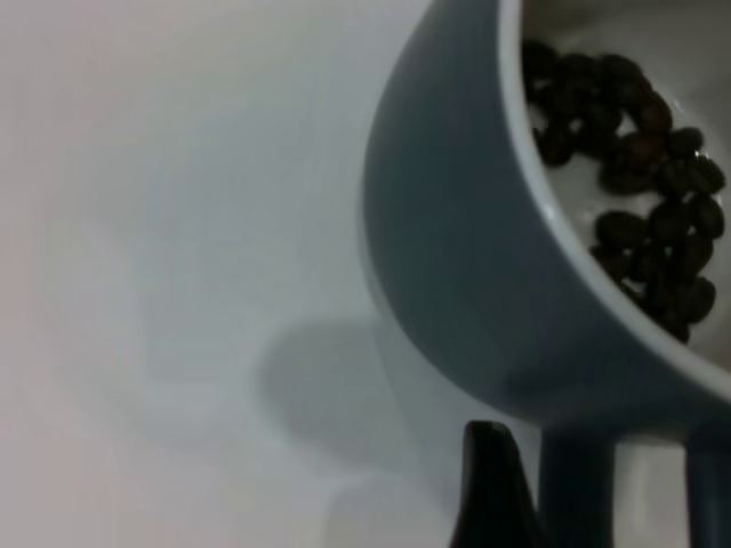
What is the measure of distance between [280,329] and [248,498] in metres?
0.04

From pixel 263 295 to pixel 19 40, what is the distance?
0.07 m

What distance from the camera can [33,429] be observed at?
5.68 inches

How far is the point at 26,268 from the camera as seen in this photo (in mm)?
143

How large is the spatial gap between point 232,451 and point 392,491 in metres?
0.04

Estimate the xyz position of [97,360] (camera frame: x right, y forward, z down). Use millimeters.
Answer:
(-54, 146, 17)

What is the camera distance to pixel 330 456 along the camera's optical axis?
0.15 metres

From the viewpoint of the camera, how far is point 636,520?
15.4 cm

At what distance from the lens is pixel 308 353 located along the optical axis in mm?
150

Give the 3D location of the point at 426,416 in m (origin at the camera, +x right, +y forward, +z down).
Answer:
(0.015, 0.151, 0.030)

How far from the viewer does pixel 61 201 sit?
0.478 ft

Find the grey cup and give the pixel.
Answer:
(457, 252)

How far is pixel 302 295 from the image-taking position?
0.15 metres

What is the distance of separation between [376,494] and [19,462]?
7.4 centimetres

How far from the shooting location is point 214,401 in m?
0.15
